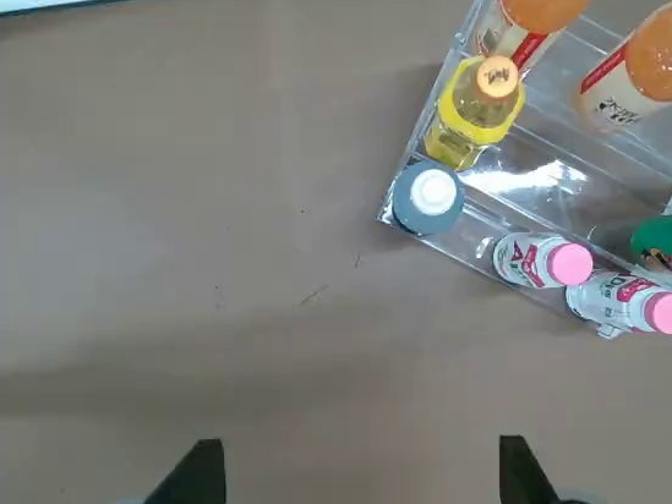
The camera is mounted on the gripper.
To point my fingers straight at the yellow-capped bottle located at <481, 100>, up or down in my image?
Up

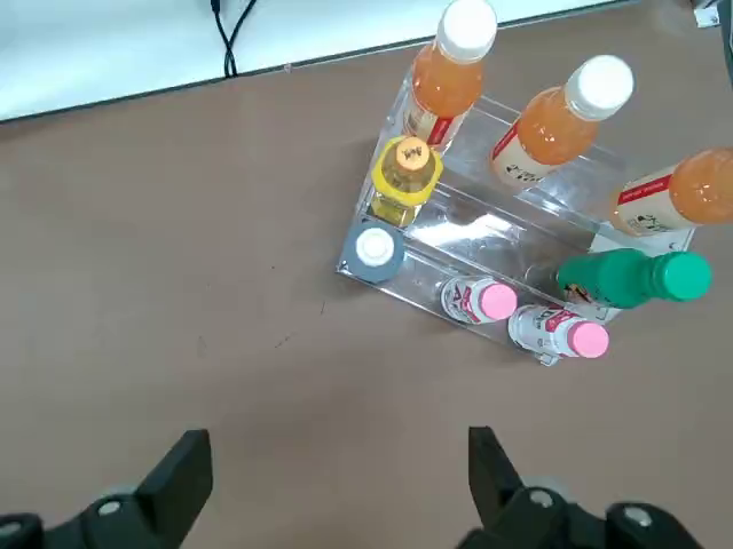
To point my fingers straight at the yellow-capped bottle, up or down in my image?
Up

